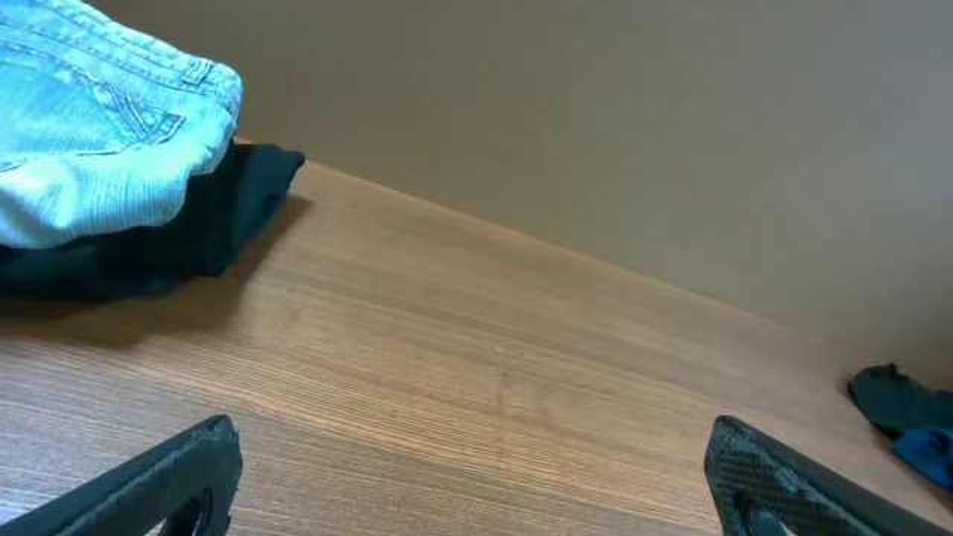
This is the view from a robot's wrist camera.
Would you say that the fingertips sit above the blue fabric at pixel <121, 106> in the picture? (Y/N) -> N.
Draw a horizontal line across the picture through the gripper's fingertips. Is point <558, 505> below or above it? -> Below.
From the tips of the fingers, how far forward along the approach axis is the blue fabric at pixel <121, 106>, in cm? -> 29.5 cm.
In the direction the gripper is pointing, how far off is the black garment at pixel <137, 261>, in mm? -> 187 mm.
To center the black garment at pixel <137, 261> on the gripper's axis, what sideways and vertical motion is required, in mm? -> 202 mm to the left / 49 mm down.
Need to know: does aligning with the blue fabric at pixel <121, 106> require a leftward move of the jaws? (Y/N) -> Y.
